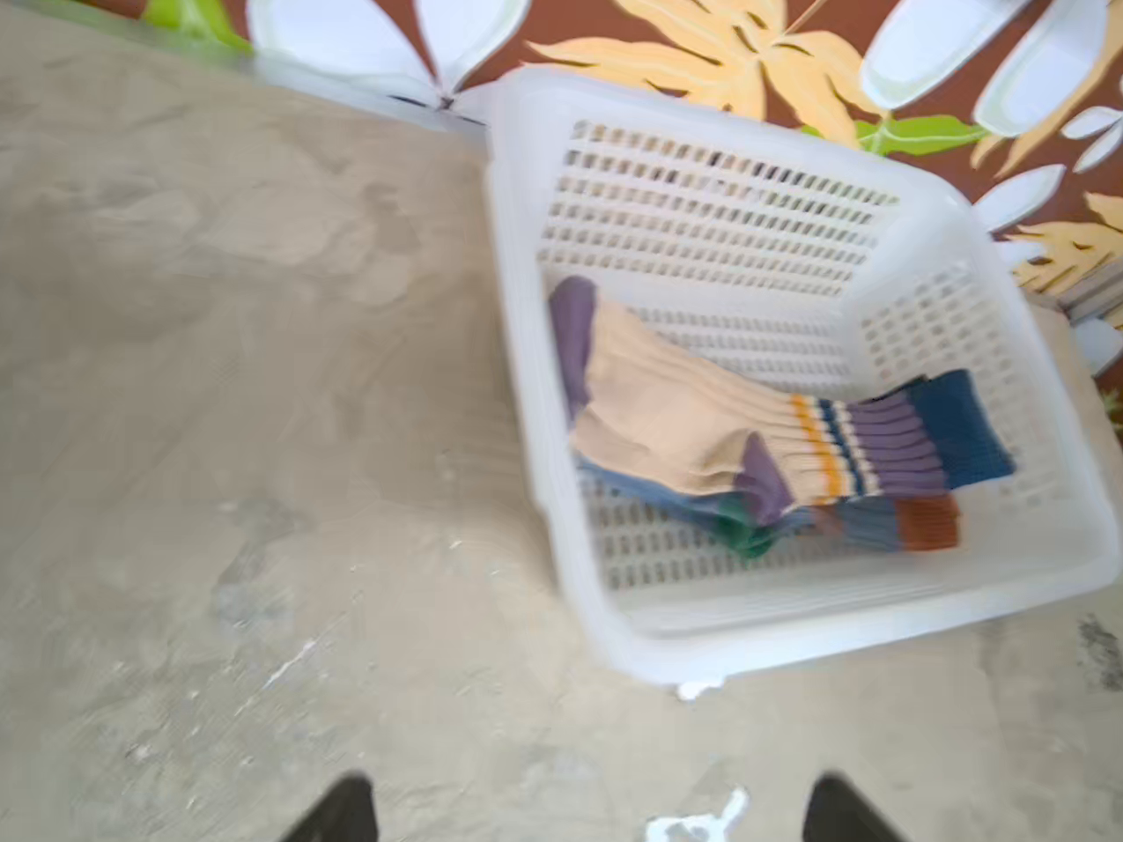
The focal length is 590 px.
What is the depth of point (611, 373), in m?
0.318
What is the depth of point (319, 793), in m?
0.236
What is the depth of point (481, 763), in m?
0.263
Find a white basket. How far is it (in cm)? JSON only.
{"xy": [794, 254], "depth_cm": 41.2}
